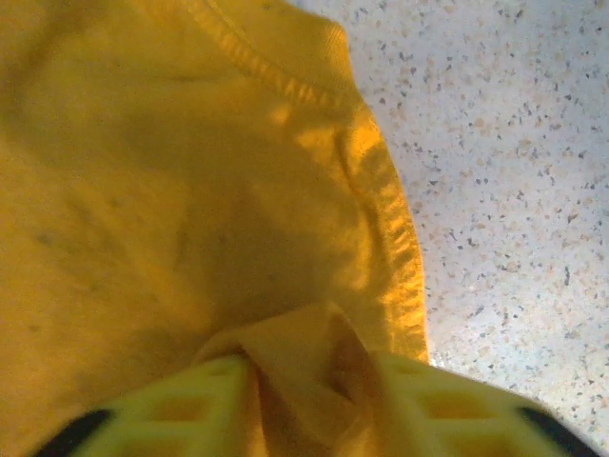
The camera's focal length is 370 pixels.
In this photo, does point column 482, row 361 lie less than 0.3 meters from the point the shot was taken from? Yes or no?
Yes.
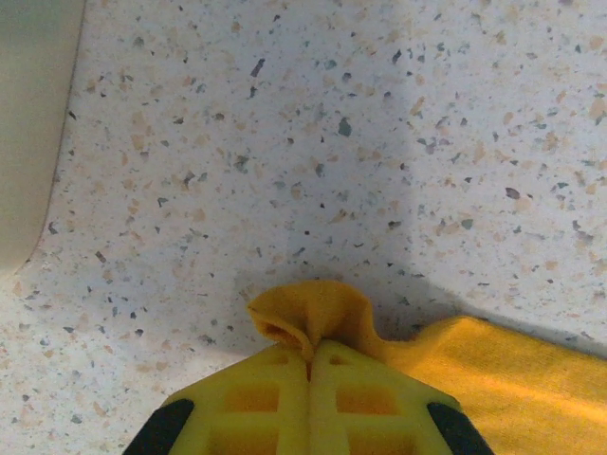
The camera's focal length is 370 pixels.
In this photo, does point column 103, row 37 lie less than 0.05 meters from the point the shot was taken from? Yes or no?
No.
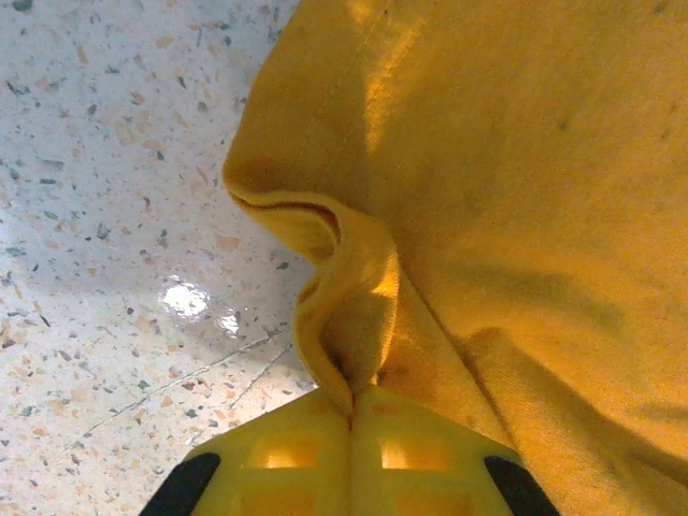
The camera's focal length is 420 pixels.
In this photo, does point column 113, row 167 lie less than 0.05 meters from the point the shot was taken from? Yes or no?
No.
